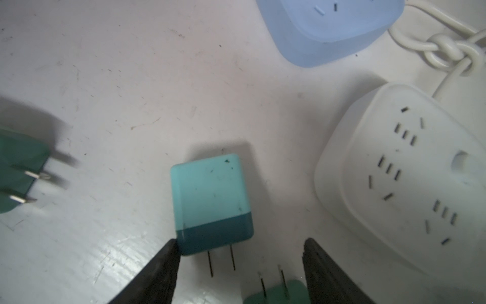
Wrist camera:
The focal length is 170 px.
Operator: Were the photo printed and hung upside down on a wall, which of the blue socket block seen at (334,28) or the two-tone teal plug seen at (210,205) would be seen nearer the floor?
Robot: the blue socket block
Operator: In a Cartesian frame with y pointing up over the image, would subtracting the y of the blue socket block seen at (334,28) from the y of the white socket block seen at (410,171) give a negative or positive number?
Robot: negative
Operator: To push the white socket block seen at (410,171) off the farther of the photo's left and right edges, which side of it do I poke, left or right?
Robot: right
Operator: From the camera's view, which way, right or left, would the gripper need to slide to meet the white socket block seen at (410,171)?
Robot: right
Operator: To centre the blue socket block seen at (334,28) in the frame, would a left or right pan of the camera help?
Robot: right
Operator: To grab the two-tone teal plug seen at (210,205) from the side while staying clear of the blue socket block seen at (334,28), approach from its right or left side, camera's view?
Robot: left
